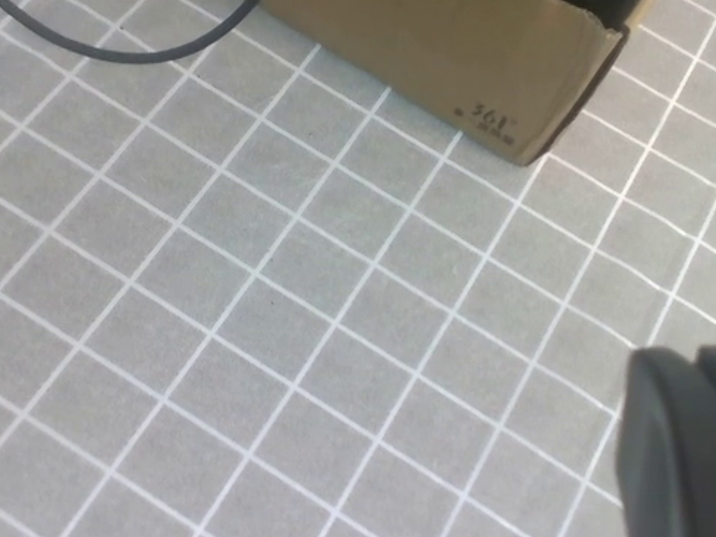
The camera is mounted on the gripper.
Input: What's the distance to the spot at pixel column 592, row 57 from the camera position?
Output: Around 399 millimeters.
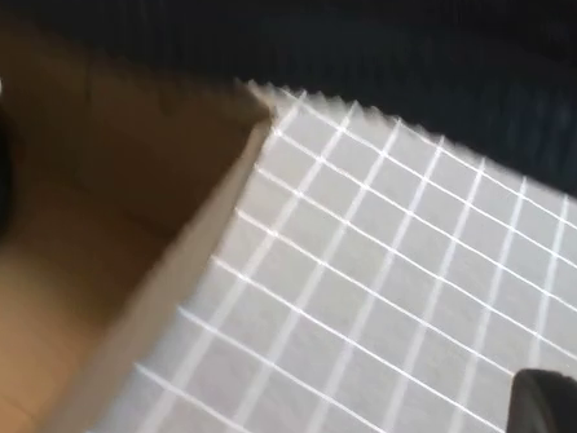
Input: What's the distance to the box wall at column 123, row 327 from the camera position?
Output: Around 300 millimeters.
